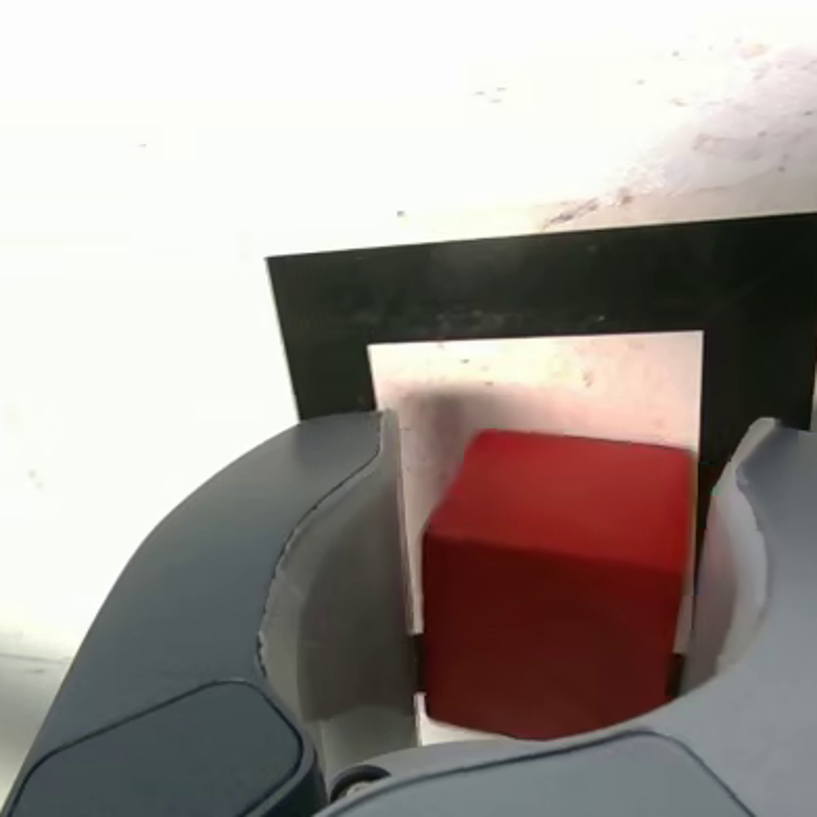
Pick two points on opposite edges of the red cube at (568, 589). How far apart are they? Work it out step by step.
Actual size ≈ 3.9 cm
Opposite edges: (423, 575), (679, 601)
Apparent size = sqrt((679 - 423)^2 + (601 - 575)^2) = 257 px
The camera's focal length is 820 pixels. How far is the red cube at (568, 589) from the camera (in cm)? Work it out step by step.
Depth = focal length * actual size / apparent size = 820 * 3.9 / 257 = 12.4 cm
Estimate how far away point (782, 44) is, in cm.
11.7
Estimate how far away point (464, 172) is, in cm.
13.9
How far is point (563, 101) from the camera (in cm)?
12.9
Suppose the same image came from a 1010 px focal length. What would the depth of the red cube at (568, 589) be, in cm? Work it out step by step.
Depth = focal length * actual size / apparent size = 1010 * 3.9 / 257 = 15.3 cm
